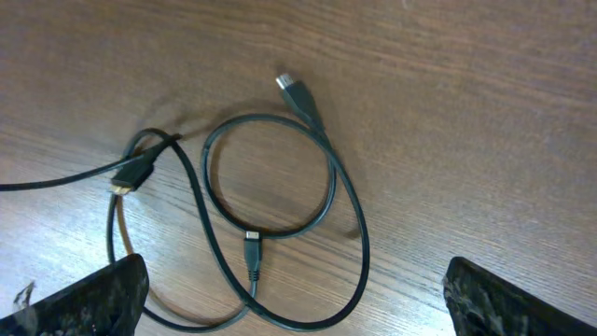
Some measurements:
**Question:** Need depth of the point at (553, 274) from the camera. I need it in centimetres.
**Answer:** 22.0 centimetres

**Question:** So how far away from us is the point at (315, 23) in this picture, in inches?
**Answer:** 9.3 inches

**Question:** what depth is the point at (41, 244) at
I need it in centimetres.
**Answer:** 32.8 centimetres

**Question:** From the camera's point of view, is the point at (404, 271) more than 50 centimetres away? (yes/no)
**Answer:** No

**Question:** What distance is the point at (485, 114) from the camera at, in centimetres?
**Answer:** 21.8 centimetres

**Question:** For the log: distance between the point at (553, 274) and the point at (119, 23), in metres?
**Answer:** 0.412 metres

